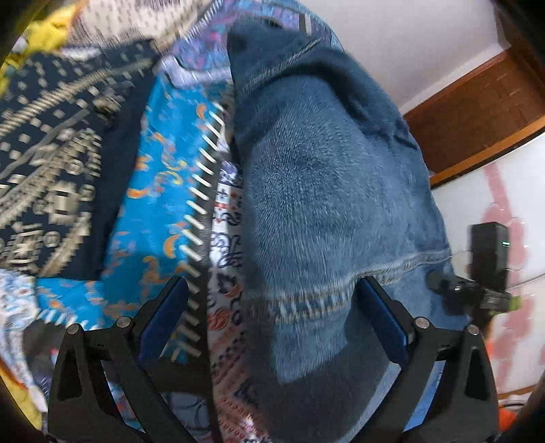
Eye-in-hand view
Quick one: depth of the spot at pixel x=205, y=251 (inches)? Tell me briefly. The spot at pixel x=205, y=251 has a depth from the camera of 4.7 in.
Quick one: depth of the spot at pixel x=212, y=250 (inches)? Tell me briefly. The spot at pixel x=212, y=250 has a depth from the camera of 4.7 in.
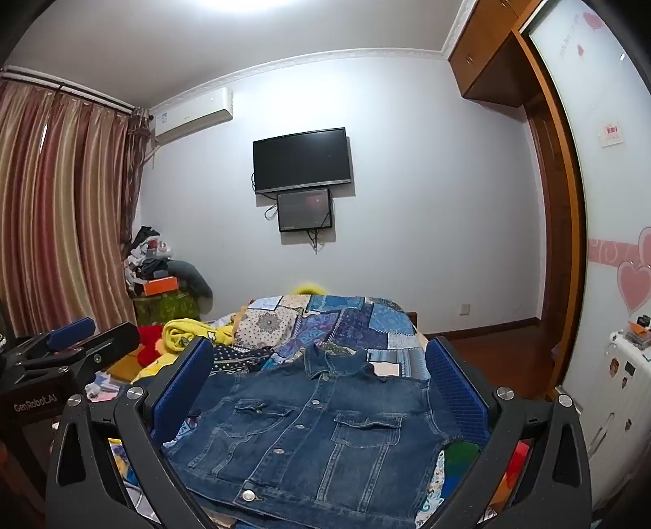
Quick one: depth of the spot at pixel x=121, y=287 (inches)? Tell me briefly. The spot at pixel x=121, y=287 has a depth from the camera of 62.7 in.
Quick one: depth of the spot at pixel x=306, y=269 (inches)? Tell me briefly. The spot at pixel x=306, y=269 has a depth from the camera of 75.6 in.
